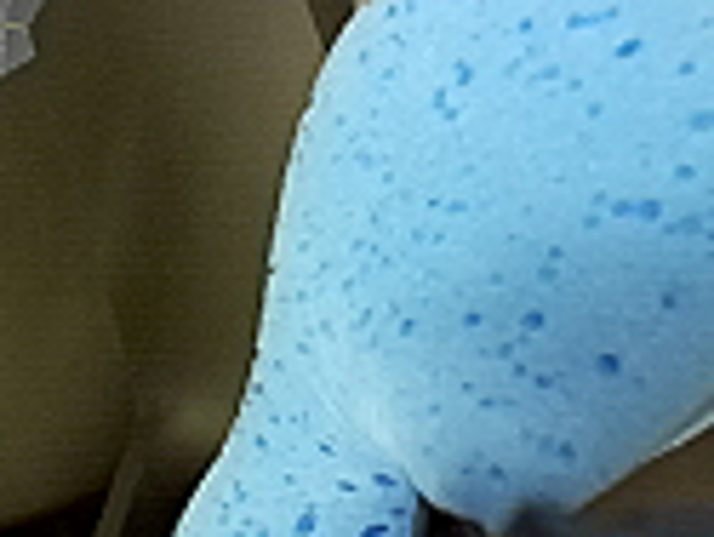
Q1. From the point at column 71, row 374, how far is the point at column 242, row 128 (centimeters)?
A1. 15.8

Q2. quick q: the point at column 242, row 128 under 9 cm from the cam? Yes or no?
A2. no

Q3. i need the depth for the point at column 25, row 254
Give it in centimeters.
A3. 27.3

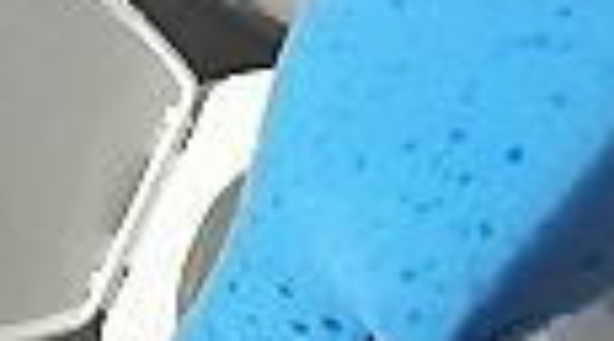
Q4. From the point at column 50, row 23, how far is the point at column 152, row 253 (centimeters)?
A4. 23.5

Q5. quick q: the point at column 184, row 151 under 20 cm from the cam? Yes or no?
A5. no

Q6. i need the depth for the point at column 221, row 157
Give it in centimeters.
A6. 46.2

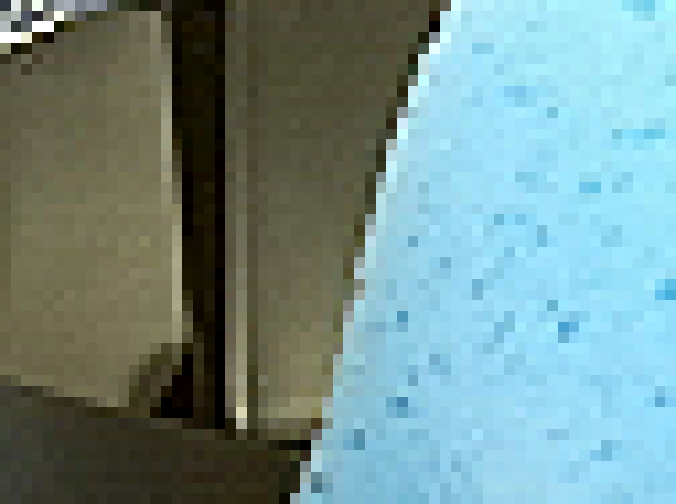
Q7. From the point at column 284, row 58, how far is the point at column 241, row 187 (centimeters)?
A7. 7.4

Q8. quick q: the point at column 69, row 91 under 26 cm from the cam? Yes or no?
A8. no

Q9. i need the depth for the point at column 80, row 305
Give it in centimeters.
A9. 50.8

